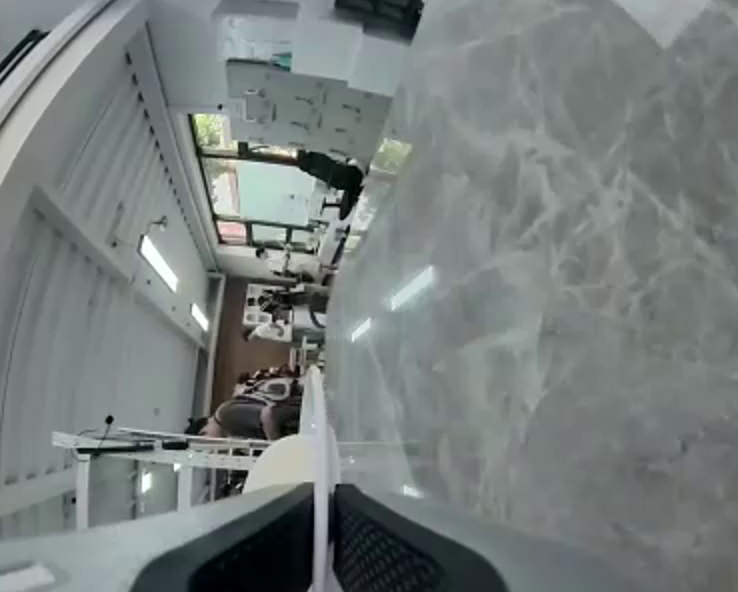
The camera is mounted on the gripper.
From the lens, the surface at column 149, row 447 is about 3 ft away.
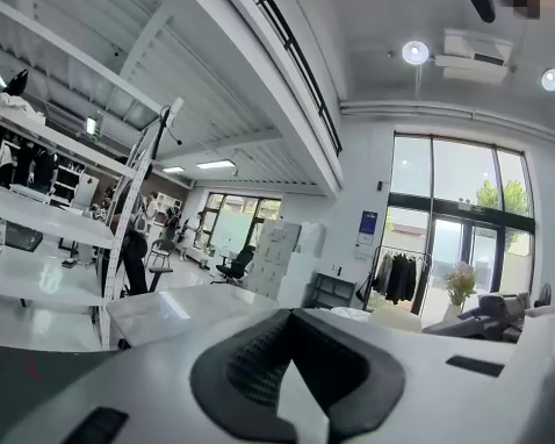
From the lens, the surface at column 208, row 105 is about 7 ft away.
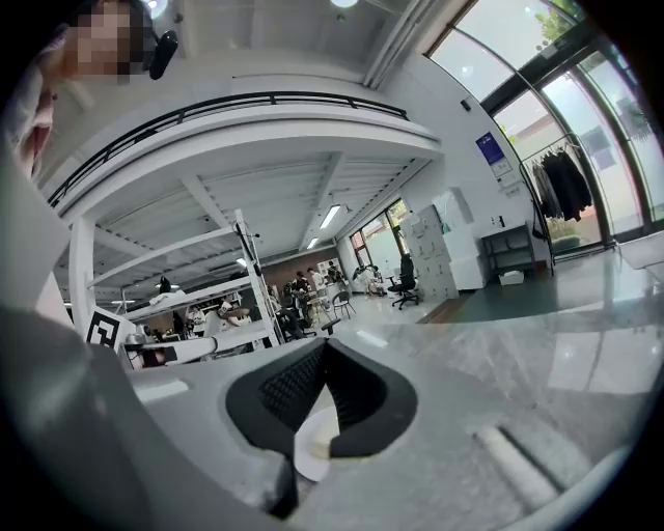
From the lens, the surface at column 297, row 120 is about 4 ft away.
